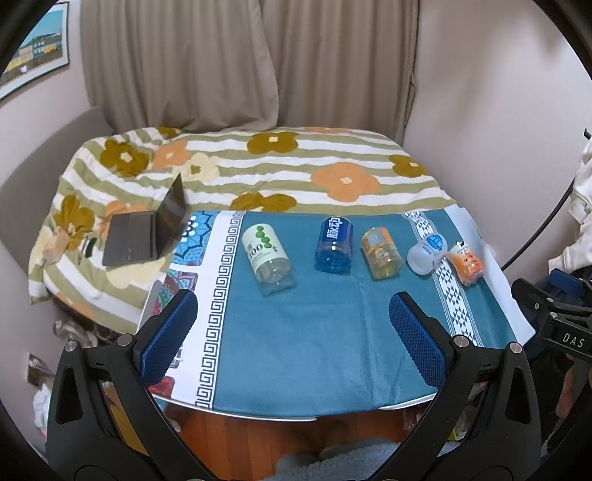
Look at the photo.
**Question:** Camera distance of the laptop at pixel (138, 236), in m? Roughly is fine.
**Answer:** About 0.68 m.

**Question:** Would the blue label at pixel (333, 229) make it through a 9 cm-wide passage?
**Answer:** Yes.

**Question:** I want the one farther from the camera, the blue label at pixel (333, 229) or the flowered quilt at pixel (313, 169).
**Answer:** The flowered quilt, it's more distant.

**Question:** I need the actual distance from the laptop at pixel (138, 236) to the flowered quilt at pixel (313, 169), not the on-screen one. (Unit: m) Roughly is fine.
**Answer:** About 0.76 m, straight-line.

